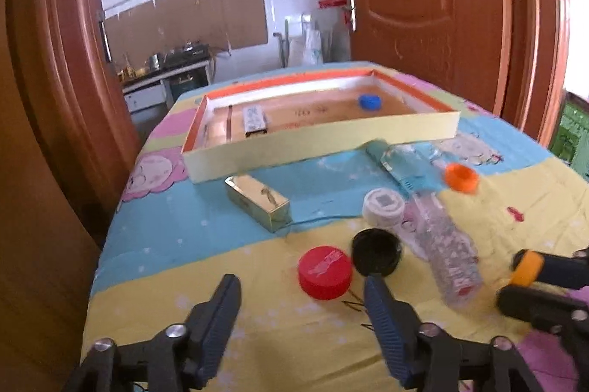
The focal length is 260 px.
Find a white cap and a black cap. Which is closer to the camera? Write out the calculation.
White cap: pixel (383, 206), depth ≈ 17.0 cm
Black cap: pixel (376, 248), depth ≈ 14.6 cm
Depths: 14.6 < 17.0
Answer: black cap
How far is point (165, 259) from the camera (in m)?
0.163
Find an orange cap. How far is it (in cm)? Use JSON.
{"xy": [461, 179], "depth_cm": 19.7}
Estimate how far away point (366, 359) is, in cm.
10.6
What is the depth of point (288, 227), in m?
0.179
